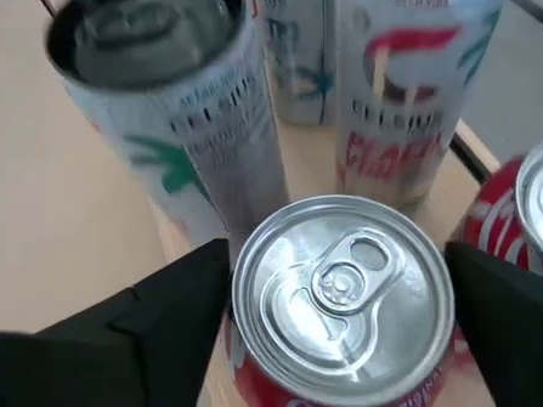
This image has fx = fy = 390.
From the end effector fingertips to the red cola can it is 1.5cm.
